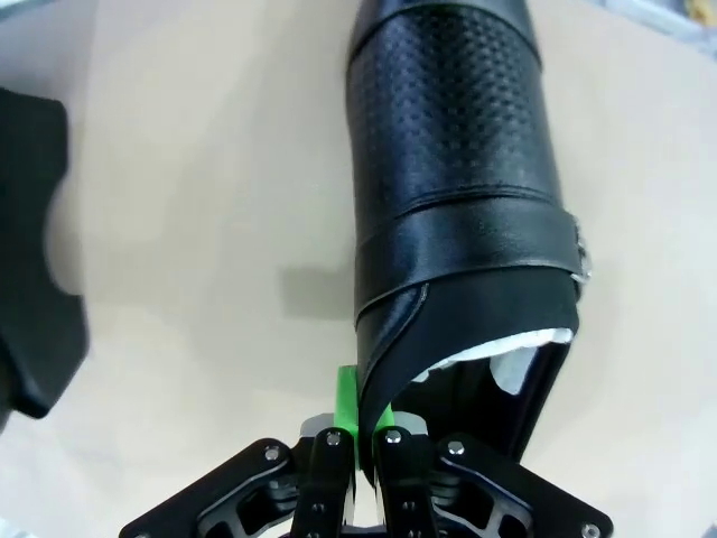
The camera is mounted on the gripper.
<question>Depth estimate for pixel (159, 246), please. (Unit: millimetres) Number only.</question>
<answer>214</answer>
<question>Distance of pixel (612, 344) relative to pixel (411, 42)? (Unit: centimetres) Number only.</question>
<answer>22.4</answer>
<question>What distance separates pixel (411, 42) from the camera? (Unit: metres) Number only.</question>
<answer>0.127</answer>
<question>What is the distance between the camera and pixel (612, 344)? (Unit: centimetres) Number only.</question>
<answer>23.1</answer>
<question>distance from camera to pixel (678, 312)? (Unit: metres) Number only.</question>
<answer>0.223</answer>
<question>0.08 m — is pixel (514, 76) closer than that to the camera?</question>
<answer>no</answer>
